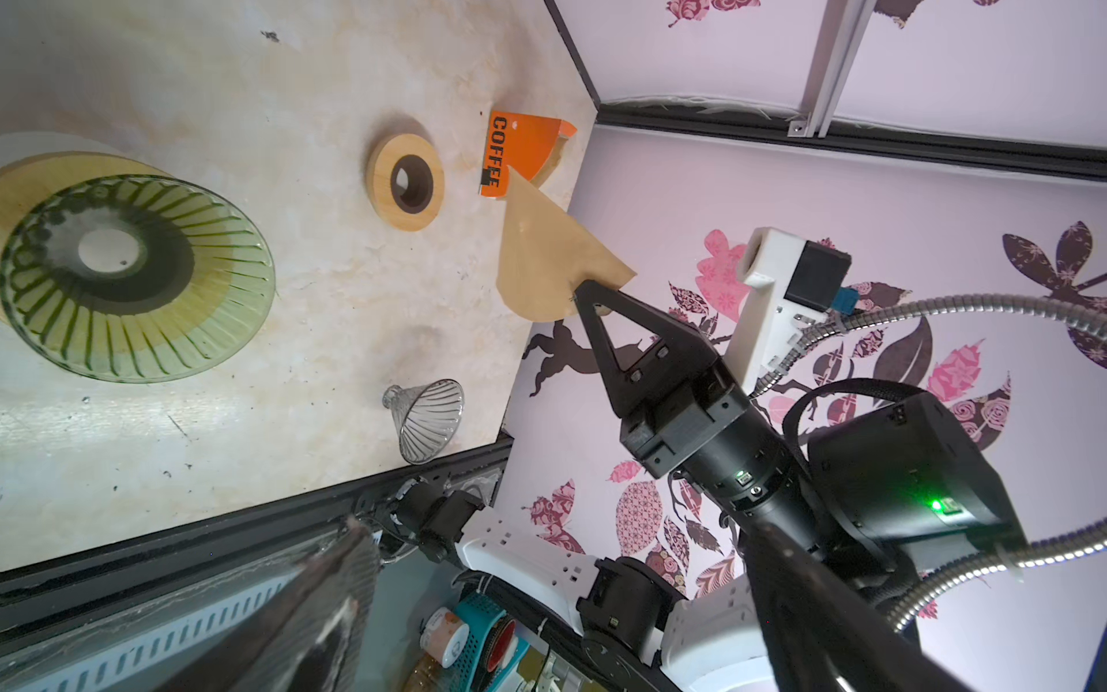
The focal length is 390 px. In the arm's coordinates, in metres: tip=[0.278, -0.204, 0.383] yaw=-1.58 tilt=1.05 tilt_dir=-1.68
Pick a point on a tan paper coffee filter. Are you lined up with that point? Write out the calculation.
Tan paper coffee filter: at (551, 253)
Where the gripper would land if lowered straight down: (105, 286)
Offset right in the image ≈ 0.153 m
Offset up in the image ≈ 0.003 m
Image right, in the arm's axes = (cos(yaw), sin(yaw)) = (cos(-1.58), sin(-1.58)) = (-0.009, -1.000)
Image up, in the arm's axes = (-sin(yaw), cos(yaw)) = (1.000, -0.009)
Move = offset right * image right + offset up * image up = 0.153 * (-0.009, -1.000) + 0.003 * (1.000, -0.009) = (0.002, -0.153) m
New position = tip + move = (0.278, -0.204) + (0.002, -0.153) = (0.280, -0.357) m
Length of the move = sqrt(0.002^2 + (-0.153)^2) = 0.153 m
Lined up (within 0.02 m)? 0.153 >= 0.02, so no
